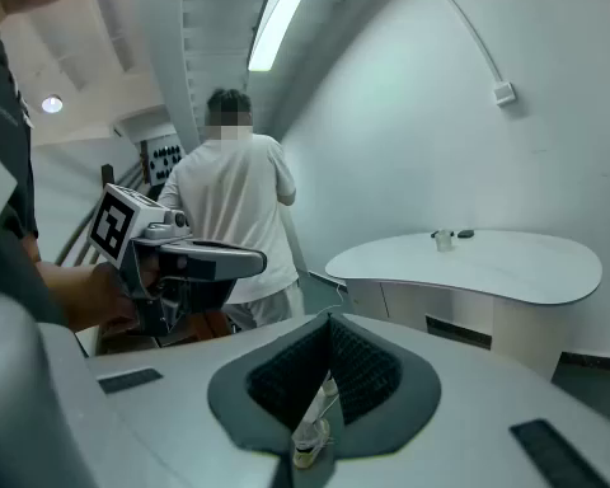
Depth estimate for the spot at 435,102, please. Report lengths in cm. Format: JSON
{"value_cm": 66.8}
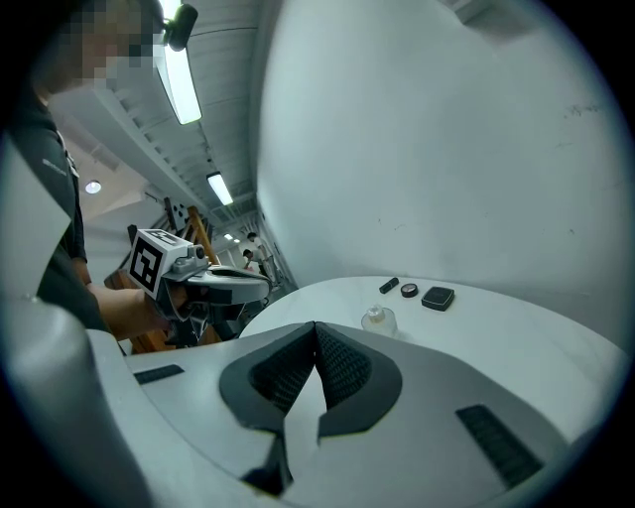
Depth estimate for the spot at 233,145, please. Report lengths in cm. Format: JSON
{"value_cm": 163.7}
